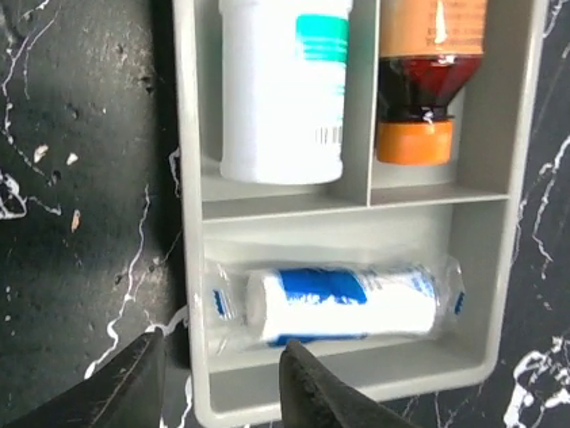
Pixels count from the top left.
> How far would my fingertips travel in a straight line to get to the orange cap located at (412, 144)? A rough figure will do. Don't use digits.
Eleven centimetres
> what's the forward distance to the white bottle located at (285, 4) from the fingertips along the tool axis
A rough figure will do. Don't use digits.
Nine centimetres
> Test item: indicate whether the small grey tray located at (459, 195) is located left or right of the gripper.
Right
